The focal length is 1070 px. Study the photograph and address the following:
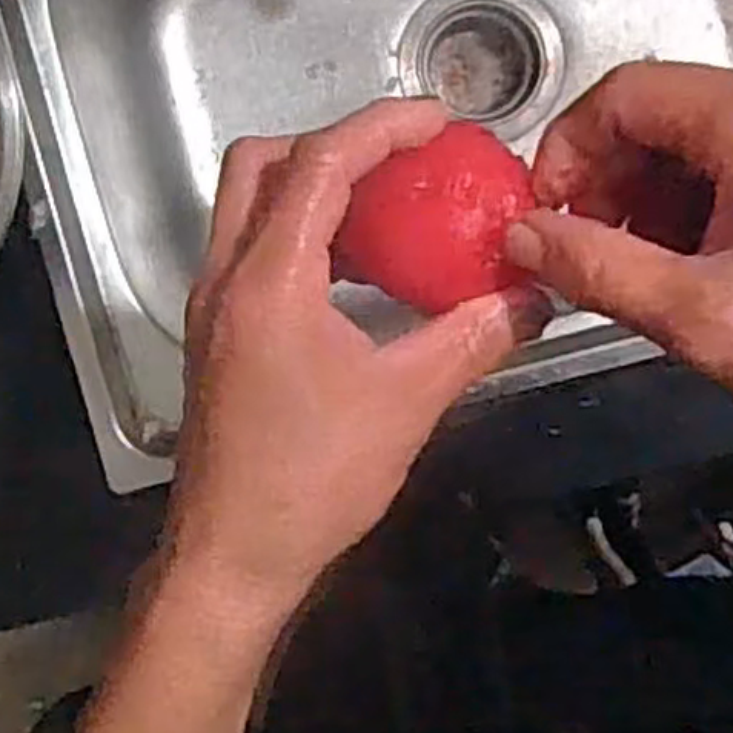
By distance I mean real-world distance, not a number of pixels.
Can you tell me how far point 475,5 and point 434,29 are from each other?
0.104 ft

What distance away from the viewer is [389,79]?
71.7 centimetres

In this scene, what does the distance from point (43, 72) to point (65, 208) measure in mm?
76

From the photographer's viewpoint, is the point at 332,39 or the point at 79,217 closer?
the point at 79,217

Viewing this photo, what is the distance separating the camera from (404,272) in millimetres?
311

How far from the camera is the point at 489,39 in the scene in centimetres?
74.4

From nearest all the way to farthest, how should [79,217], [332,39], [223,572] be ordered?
1. [223,572]
2. [79,217]
3. [332,39]

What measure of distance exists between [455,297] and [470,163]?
0.039 meters

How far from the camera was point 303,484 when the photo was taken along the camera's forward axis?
287 mm

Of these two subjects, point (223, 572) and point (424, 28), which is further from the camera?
point (424, 28)

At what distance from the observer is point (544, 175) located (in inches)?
11.93

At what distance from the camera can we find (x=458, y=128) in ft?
1.030

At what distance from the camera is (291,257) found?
0.929 ft

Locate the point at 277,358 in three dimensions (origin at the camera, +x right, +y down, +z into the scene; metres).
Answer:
(-0.024, -0.003, 0.282)

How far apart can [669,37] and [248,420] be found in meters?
0.525

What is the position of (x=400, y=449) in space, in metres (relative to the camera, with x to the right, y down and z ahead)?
(0.009, 0.022, 0.298)

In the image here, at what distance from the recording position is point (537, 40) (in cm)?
70.9

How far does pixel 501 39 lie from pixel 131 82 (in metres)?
0.262

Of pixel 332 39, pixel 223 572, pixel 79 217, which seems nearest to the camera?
pixel 223 572

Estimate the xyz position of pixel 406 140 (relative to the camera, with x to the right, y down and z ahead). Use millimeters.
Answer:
(11, -64, 297)

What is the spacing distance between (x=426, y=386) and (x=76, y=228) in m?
0.314

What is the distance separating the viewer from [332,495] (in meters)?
0.290

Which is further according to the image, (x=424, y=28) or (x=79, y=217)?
(x=424, y=28)
